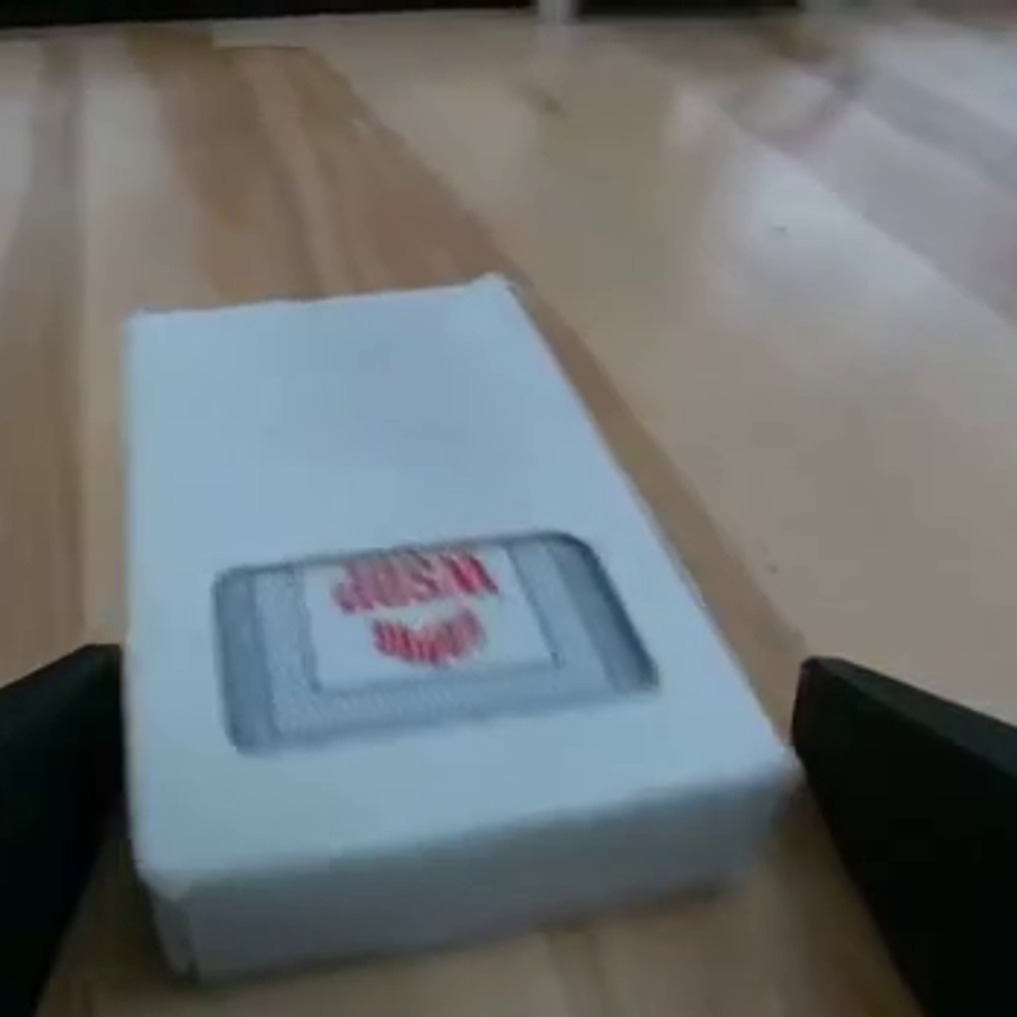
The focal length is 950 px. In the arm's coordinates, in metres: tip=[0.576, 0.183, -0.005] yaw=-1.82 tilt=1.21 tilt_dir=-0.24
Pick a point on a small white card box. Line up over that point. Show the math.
Small white card box: at (421, 727)
Spot straight below the gripper: (467, 692)
Error right in the image ≈ -0.006 m
Error up in the image ≈ -0.016 m
Image right, in the arm's axes = (cos(yaw), sin(yaw)) = (cos(-1.82), sin(-1.82)) = (-0.247, -0.969)
Image up, in the arm's axes = (-sin(yaw), cos(yaw)) = (0.969, -0.247)
Move = error right × image right + error up × image up = -0.006 × (-0.247, -0.969) + (-0.016) × (0.969, -0.247) = (-0.014, 0.010) m
Goal = tip + move = (0.576, 0.183) + (-0.014, 0.010) = (0.562, 0.193) m
Distance to move = √((-0.014)² + 0.010²) = 0.017 m
Lined up before the move (within 0.02 m)? 0.017 < 0.02, so yes
